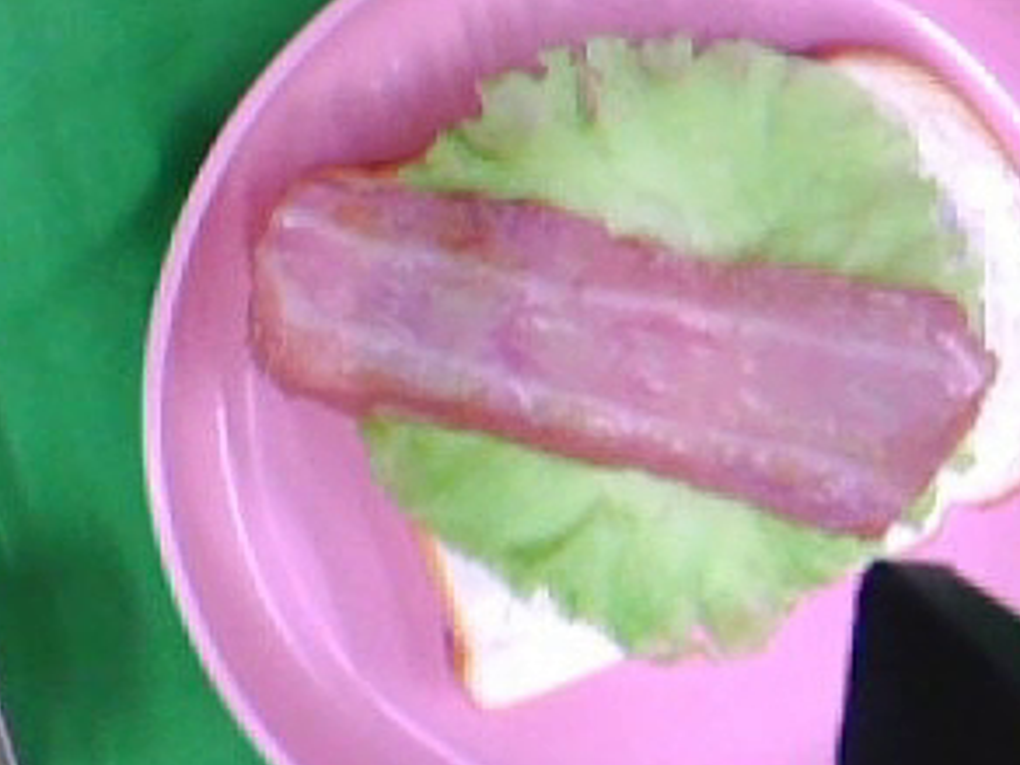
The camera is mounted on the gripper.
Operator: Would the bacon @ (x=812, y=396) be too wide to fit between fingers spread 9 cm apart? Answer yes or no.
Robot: no
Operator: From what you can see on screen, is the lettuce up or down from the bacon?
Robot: up
